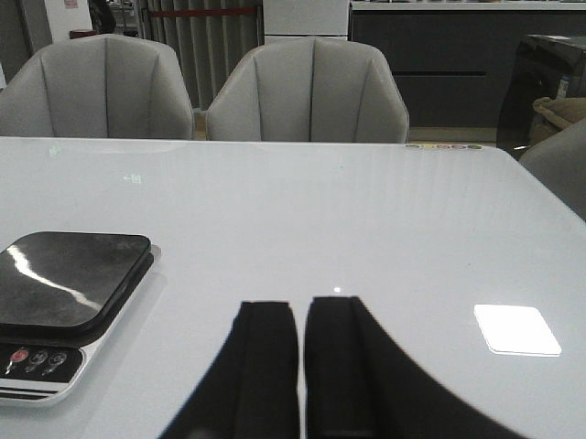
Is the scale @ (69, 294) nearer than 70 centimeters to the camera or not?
Yes.
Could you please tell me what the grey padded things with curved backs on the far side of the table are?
Upholstered chairs
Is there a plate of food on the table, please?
No, there is no plate of food on the table.
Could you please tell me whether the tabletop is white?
Yes, the tabletop is white.
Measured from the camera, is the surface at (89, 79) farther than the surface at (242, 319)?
Yes.
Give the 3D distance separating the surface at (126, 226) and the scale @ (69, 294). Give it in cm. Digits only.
19.9
